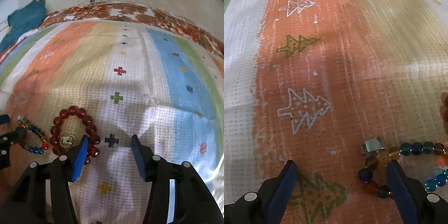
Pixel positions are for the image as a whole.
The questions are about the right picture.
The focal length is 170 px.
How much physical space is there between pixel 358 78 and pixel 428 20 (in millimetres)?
122

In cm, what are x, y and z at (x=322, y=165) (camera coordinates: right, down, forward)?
(-0.9, 3.5, 11.0)

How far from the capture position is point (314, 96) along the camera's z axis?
130 mm

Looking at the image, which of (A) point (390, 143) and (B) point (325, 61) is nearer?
(A) point (390, 143)

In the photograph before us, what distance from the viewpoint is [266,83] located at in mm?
134

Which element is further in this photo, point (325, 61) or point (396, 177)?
point (325, 61)

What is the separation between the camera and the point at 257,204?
67 millimetres

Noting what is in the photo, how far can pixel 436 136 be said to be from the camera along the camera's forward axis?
0.377 feet

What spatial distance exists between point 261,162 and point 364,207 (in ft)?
0.251

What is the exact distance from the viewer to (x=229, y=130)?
0.118m

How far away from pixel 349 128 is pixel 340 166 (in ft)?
0.087

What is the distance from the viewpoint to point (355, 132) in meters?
0.119

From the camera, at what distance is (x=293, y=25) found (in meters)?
0.161

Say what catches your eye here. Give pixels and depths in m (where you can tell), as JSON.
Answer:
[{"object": "little silver charm", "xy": [371, 145], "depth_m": 0.113}, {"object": "striped cloth", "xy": [311, 62], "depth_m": 0.141}, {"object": "multicolour bead bracelet", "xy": [412, 169]}]

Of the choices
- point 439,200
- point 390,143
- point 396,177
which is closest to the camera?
point 439,200

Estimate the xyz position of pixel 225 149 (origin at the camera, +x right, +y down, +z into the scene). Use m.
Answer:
(-0.086, 0.028, 0.111)

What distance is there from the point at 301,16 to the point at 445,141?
0.603ft

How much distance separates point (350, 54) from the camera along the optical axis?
0.142 meters
